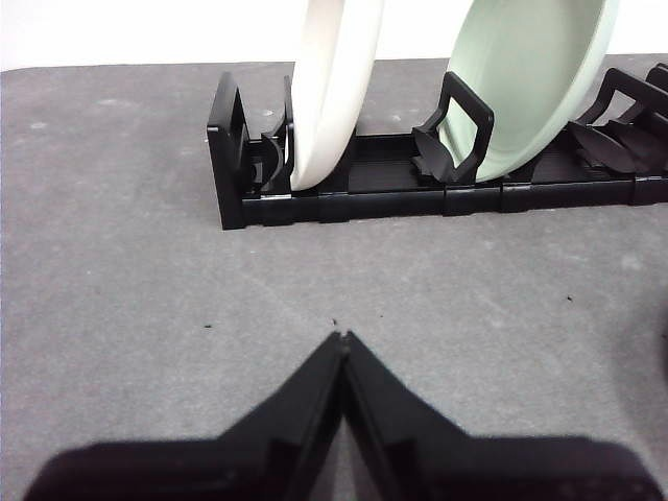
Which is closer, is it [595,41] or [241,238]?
[595,41]

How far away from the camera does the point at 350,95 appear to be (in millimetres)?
267

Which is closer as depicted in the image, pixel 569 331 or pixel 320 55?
pixel 569 331

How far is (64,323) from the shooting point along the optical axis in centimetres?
27.2

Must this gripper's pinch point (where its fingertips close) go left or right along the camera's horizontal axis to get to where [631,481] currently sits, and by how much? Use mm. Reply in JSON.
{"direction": "right", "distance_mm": 31}

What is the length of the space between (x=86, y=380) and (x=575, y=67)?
12.62 inches

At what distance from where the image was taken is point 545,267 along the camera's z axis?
0.319 metres

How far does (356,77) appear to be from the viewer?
0.262m

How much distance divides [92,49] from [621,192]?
670 millimetres

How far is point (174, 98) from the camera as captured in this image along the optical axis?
0.559m

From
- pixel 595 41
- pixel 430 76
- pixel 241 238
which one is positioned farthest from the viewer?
pixel 430 76

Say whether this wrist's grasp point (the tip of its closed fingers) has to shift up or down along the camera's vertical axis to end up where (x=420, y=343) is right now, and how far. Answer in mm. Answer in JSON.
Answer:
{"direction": "down", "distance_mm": 22}

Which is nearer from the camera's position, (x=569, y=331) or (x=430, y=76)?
(x=569, y=331)

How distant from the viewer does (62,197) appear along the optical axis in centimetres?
37.9

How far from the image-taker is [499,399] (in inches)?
9.30

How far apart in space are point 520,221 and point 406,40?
1.518 feet

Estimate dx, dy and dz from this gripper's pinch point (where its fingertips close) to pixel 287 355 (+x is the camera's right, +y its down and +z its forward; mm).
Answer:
(-30, 27, 133)

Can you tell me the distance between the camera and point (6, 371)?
24.4 cm

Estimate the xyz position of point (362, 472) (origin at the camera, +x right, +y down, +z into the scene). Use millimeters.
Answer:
(4, 45, 96)

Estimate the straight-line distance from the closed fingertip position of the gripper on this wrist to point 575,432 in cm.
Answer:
15.7

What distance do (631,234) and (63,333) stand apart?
1.257ft

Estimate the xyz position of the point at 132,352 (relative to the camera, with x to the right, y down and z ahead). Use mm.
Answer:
(-113, 54, 256)

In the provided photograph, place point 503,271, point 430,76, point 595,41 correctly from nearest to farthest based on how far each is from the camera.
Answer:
point 595,41 < point 503,271 < point 430,76

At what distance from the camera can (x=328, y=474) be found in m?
0.099

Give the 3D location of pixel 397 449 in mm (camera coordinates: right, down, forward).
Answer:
(7, 27, 64)

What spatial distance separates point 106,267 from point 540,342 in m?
0.271

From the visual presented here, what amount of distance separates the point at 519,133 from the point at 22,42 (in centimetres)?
66.1
